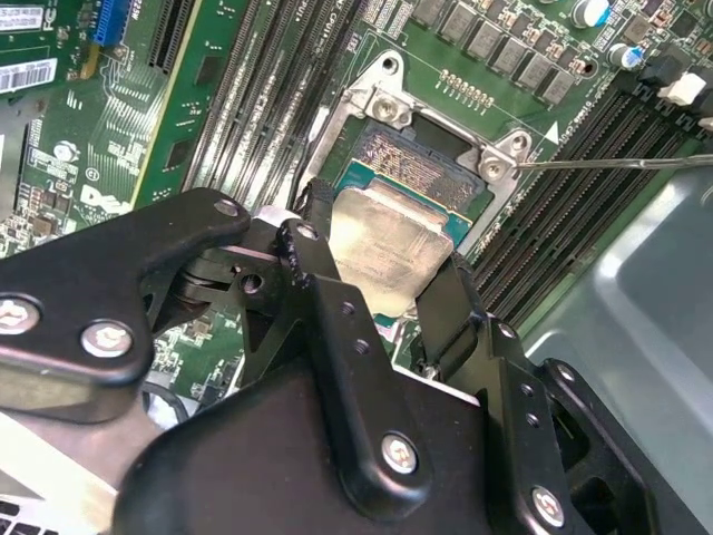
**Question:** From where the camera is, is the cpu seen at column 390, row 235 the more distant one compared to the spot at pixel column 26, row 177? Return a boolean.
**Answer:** false

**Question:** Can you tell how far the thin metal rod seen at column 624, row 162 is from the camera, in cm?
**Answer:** 12.1 cm

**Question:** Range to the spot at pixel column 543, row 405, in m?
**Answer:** 0.091 m

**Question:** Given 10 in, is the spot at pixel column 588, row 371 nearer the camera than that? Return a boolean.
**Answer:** true

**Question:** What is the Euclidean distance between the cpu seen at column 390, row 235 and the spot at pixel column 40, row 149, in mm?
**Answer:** 136 mm

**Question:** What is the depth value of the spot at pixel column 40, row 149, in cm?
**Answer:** 16.5 cm

